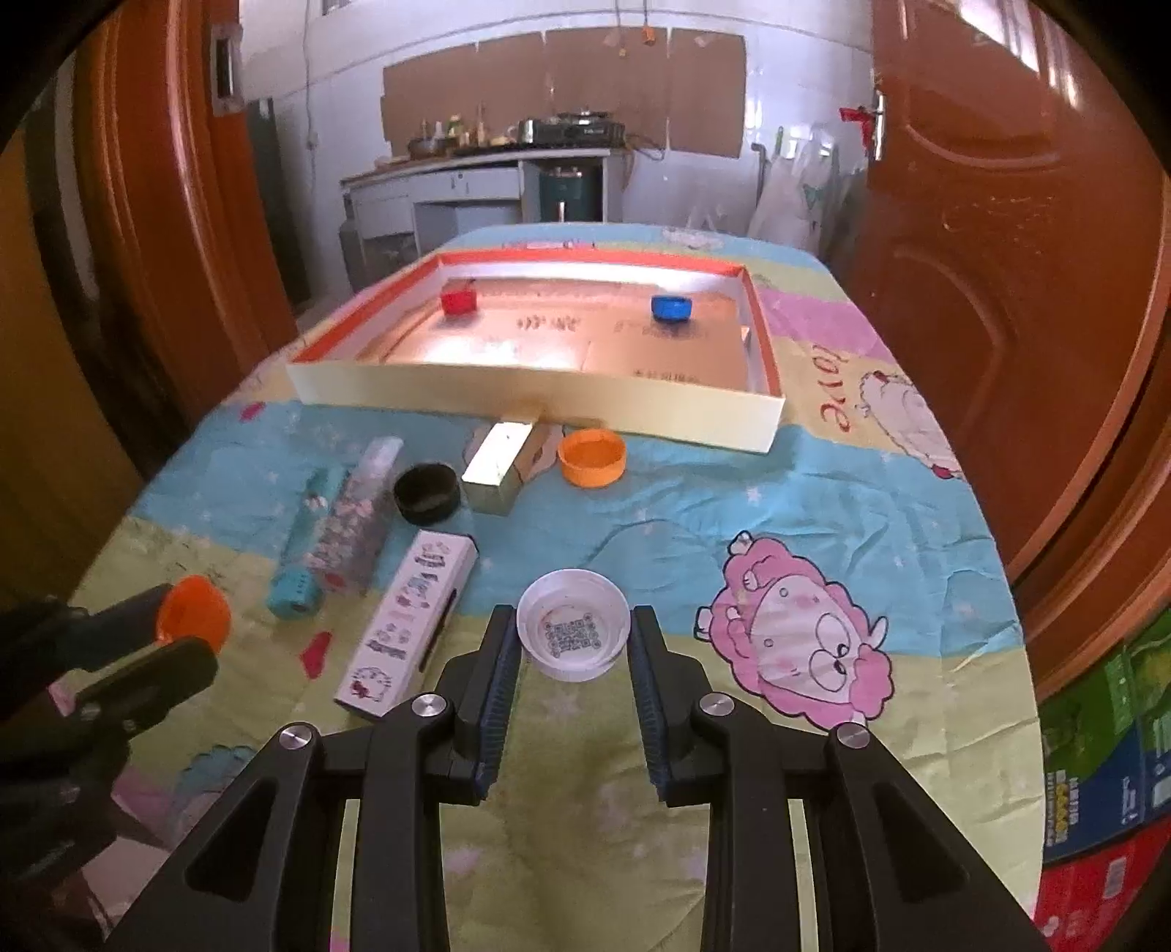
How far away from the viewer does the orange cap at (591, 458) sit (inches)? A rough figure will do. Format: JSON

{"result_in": 8}

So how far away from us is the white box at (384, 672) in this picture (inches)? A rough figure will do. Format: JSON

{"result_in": 5}

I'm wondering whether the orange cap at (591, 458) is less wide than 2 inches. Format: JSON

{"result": true}

